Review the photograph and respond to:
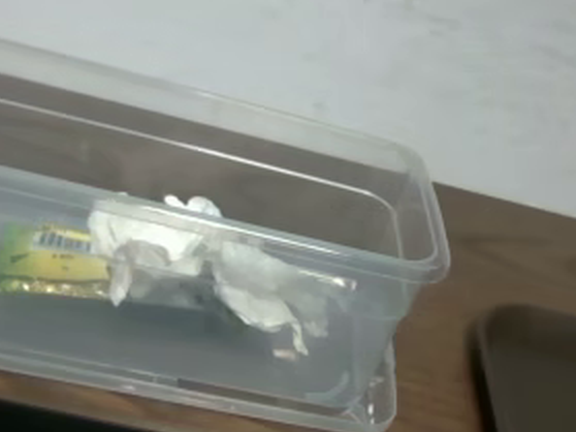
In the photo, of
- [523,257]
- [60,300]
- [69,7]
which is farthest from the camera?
[69,7]

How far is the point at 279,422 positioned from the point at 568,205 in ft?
1.419

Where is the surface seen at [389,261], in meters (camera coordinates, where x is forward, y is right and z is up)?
(0.278, 0.043, -0.019)

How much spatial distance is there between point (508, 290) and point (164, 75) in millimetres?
345

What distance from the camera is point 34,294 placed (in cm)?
30.1

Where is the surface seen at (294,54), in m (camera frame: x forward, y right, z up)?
(0.589, 0.007, 0.138)

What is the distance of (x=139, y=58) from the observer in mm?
600

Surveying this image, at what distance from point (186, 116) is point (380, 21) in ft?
0.811

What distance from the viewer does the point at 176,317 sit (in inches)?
11.97

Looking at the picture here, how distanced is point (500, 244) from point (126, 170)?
31.0 centimetres

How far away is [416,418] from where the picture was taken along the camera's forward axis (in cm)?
34.5

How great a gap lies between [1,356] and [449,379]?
0.237 m

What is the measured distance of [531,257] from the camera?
21.38 inches

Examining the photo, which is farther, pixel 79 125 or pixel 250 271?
pixel 79 125

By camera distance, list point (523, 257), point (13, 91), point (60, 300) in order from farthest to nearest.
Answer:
point (523, 257), point (13, 91), point (60, 300)

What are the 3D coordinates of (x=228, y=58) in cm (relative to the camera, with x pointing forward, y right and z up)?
(59.5, -5.0, 13.5)

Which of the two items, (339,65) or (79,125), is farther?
(339,65)

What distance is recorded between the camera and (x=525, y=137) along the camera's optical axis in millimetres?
606

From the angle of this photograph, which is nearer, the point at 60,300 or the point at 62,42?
the point at 60,300

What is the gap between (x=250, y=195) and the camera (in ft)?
1.360

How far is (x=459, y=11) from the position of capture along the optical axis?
0.560 meters

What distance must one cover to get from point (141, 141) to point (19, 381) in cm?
15.5

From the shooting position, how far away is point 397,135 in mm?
616
